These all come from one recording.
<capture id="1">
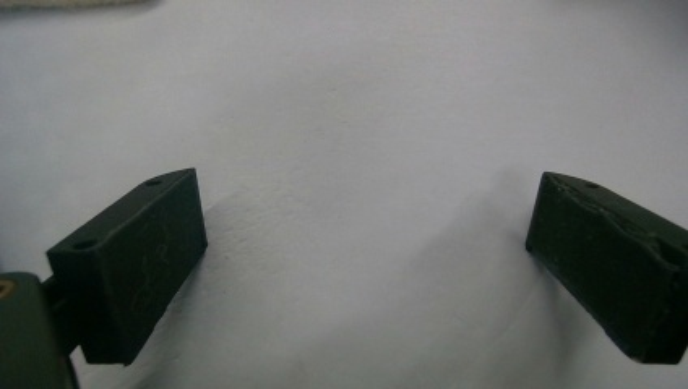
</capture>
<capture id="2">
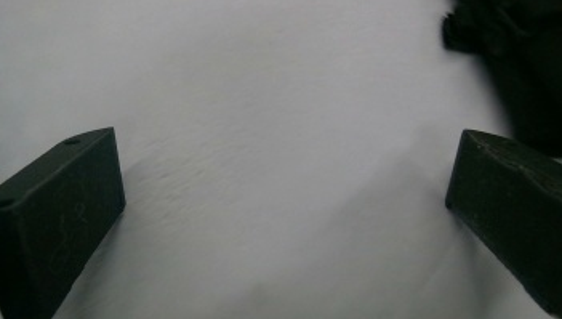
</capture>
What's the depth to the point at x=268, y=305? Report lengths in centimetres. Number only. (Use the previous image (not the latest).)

9.2

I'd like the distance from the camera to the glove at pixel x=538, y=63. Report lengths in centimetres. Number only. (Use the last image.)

11.3

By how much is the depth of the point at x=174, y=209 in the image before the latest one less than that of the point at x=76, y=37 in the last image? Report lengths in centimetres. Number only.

4.1

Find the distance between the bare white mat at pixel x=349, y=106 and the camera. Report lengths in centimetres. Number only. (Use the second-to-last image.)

11.8

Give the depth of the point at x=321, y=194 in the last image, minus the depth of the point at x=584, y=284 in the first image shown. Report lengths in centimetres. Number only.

3.0

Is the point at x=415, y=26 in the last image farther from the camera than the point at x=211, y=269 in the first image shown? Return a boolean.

true

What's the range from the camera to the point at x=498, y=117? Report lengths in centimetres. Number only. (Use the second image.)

11.7

